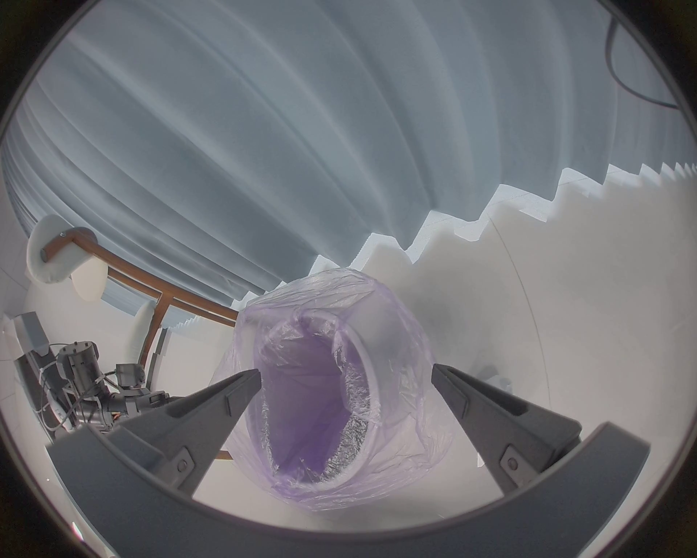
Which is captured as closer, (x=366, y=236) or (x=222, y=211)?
(x=222, y=211)

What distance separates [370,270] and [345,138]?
1.148 feet

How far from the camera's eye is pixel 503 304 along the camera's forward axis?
12.28 inches

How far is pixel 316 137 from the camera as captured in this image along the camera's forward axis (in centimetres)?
28.3

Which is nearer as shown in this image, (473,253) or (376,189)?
(376,189)

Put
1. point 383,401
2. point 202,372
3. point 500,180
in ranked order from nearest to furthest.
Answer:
1. point 383,401
2. point 500,180
3. point 202,372

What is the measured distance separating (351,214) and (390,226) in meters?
0.122

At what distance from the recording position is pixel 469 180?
28.9 cm

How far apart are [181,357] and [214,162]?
1619mm

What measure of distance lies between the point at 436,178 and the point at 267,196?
0.356 meters

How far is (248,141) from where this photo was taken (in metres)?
0.274

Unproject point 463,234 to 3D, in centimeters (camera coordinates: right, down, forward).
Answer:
(29.8, -11.7, 43.1)

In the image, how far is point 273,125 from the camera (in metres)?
0.283

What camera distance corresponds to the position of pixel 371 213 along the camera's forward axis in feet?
1.514

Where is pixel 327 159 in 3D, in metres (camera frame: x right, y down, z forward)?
(-0.041, -0.245, 0.341)

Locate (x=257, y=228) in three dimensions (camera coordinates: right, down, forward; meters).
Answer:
(-0.250, -0.142, 0.479)

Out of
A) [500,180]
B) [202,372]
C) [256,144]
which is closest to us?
[256,144]

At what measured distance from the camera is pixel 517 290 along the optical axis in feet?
0.997

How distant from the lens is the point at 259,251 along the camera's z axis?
50.1cm

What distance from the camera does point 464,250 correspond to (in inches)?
16.19

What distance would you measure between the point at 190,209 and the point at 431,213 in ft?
2.131

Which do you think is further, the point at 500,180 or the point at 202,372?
the point at 202,372

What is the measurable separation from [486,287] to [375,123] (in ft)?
1.266
